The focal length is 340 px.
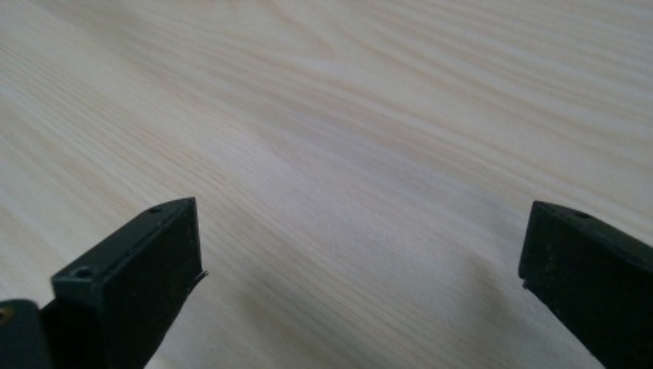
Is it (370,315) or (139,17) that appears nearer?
(370,315)

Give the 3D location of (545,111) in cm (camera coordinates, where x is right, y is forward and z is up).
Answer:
(8.9, 13.4, 2.9)

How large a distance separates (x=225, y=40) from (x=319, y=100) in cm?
6.2

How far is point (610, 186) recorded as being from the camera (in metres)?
0.12

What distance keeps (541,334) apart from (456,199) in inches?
1.88

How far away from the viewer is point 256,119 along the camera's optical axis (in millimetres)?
140

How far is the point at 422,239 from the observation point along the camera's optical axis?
113 mm

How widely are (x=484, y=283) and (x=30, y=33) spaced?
9.57 inches

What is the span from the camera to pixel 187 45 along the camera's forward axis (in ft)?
0.54

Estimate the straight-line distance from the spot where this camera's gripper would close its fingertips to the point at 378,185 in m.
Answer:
0.02

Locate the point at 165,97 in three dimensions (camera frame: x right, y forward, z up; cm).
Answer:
(-7.2, 14.9, 3.9)

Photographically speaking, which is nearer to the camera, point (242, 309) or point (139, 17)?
point (242, 309)

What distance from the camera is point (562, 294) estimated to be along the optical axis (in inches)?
2.90

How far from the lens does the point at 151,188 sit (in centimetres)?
12.8

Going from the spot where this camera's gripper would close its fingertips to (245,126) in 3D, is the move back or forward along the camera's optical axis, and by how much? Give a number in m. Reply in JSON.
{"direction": "forward", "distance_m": 0.027}

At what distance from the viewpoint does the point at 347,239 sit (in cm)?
11.5

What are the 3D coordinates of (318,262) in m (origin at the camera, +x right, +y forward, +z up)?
(-0.003, 0.112, -0.026)

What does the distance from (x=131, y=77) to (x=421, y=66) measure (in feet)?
0.44

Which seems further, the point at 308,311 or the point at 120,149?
the point at 120,149

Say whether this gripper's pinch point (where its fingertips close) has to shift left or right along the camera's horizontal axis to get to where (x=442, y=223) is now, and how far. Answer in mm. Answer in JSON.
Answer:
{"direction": "right", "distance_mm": 31}

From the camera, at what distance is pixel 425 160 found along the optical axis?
0.13 m

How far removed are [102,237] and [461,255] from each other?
0.13 m

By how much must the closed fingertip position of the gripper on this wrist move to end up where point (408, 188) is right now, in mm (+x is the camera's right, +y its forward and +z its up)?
(21, 10, 5)

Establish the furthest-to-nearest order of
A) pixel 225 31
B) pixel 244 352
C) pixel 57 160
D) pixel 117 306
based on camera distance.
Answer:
pixel 225 31 > pixel 57 160 > pixel 244 352 > pixel 117 306

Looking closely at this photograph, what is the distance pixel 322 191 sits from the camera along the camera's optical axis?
0.12 meters

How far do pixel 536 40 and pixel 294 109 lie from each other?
0.12 metres

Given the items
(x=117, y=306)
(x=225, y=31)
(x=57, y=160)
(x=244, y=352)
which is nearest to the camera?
(x=117, y=306)
